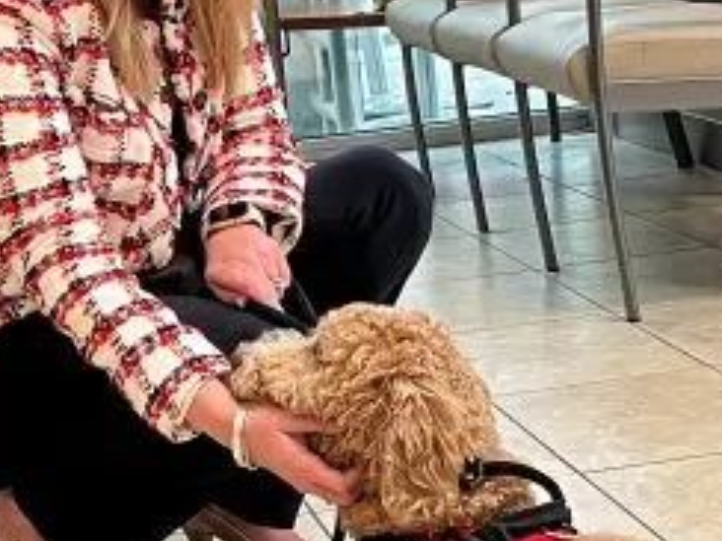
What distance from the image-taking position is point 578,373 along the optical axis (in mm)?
3543

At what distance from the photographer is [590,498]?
112 inches

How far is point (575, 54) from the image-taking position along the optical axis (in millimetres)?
3912

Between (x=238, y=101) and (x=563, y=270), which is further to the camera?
(x=563, y=270)

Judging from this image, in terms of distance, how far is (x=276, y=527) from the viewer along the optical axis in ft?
8.65

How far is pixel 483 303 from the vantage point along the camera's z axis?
4189mm

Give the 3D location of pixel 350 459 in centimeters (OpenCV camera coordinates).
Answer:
(-1, 16, 201)

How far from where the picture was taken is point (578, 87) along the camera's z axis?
3.90 metres

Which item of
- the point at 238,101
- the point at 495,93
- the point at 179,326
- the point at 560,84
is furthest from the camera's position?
the point at 495,93

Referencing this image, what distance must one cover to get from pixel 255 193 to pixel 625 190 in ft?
9.84

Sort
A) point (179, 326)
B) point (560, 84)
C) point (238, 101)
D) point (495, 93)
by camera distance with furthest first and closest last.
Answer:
point (495, 93), point (560, 84), point (238, 101), point (179, 326)

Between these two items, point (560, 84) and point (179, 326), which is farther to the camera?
point (560, 84)

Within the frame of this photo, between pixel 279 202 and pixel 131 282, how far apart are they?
0.35 meters

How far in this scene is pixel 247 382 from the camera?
2040 mm

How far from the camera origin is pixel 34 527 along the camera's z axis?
2.50 metres

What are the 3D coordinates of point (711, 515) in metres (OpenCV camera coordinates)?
(0.41, 0.29, 2.72)

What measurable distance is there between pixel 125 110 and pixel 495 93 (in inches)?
176

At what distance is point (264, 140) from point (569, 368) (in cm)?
119

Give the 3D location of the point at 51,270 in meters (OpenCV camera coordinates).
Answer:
(-0.28, 0.00, 2.15)

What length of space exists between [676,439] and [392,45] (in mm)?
3685

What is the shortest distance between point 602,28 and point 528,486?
6.40 feet

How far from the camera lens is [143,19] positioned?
238 centimetres
